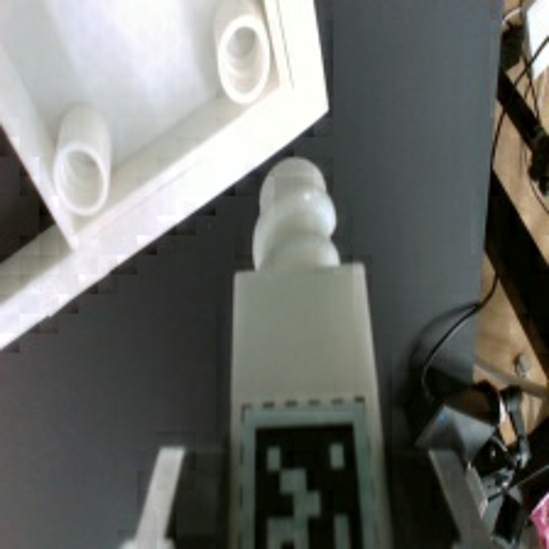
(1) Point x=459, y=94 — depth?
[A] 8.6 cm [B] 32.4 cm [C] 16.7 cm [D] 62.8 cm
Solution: [B] 32.4 cm
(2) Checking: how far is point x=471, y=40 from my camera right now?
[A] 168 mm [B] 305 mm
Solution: [B] 305 mm
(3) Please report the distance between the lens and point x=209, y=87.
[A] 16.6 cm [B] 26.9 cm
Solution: [B] 26.9 cm
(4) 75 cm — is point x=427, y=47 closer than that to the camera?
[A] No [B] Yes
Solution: [B] Yes
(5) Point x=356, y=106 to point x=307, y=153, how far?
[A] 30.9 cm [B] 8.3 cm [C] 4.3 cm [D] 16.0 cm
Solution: [C] 4.3 cm
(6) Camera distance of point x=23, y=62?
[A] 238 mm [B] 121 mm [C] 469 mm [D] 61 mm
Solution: [A] 238 mm
